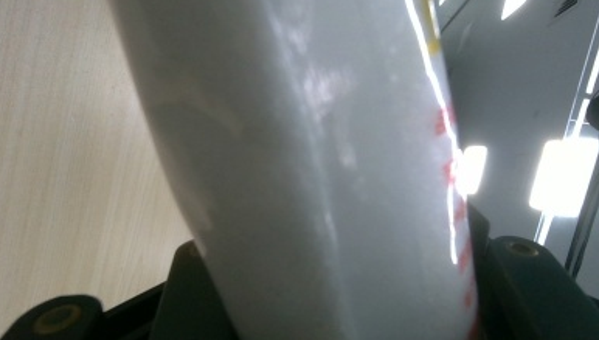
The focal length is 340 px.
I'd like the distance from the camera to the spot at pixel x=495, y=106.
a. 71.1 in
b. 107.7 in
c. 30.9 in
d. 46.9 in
b
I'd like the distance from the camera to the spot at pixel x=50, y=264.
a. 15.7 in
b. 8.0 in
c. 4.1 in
b
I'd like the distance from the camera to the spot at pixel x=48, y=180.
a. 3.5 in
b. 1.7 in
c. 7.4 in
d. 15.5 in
c
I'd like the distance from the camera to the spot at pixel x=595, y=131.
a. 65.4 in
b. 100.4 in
b
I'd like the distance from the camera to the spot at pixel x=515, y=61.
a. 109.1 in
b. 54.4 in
a
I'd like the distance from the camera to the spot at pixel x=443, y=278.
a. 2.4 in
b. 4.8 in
a
